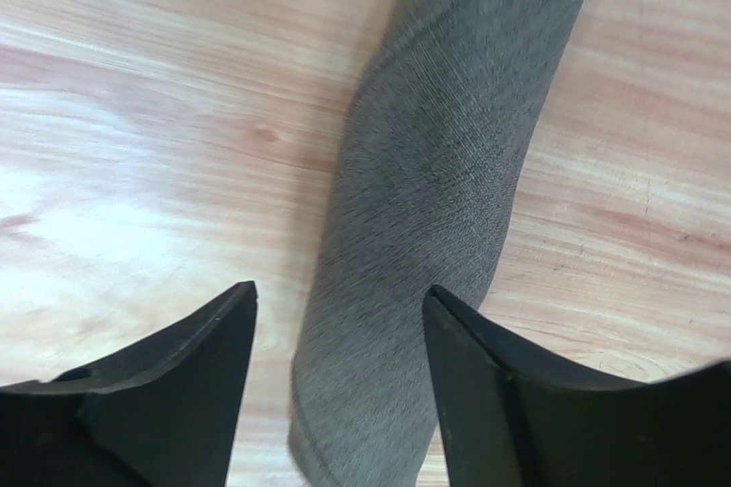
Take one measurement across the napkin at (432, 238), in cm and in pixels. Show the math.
Physical size ~ 7.8 cm
Edges: (329, 204), (498, 260)
Apparent size = sqrt((498 - 329)**2 + (260 - 204)**2) = 178 px
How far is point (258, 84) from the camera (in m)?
0.167
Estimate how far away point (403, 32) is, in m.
0.160
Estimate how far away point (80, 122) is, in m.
0.165
